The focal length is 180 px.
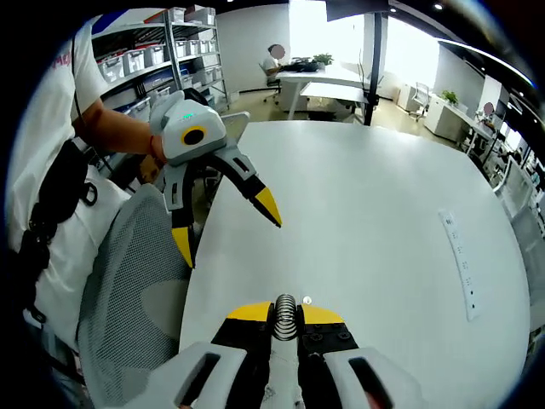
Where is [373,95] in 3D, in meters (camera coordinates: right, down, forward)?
(0.429, -0.571, 0.611)

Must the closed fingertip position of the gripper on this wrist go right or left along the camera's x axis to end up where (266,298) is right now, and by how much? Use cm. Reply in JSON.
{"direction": "left", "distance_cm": 2.5}

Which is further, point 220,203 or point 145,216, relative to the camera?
point 220,203

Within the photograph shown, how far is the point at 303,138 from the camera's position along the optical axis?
54.1 centimetres

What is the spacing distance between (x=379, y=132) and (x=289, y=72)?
76.59 inches

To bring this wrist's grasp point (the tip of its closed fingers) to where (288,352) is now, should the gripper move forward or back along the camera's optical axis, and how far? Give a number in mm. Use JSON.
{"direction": "forward", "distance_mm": 87}

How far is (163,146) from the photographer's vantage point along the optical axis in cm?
15.6

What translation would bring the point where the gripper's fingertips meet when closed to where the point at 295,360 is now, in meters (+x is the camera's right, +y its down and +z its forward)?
(0.018, 0.145, 0.079)

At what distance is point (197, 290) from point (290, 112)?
1.954 m

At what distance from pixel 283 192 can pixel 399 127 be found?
3.080 meters

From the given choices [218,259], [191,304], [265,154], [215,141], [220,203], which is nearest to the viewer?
[215,141]

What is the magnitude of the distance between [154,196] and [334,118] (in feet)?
8.301

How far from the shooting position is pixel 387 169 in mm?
440

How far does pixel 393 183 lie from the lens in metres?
0.405

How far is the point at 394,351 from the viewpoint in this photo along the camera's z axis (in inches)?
7.43

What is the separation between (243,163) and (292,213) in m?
0.175

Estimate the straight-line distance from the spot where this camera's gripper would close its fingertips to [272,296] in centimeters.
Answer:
15.6

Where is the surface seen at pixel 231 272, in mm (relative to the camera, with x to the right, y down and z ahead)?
(-85, 92, 293)

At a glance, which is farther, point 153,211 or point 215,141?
point 153,211

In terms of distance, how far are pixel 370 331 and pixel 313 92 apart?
865 mm

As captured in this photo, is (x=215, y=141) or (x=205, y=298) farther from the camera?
(x=205, y=298)

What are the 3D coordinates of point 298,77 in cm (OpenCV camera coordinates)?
(19.1, -149.5, 149.2)

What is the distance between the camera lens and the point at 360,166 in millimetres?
446

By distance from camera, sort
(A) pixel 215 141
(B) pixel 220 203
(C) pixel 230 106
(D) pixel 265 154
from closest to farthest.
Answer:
(A) pixel 215 141 < (B) pixel 220 203 < (D) pixel 265 154 < (C) pixel 230 106

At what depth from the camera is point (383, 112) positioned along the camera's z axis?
8.566ft

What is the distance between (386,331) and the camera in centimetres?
21.3

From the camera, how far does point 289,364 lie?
0.659 ft
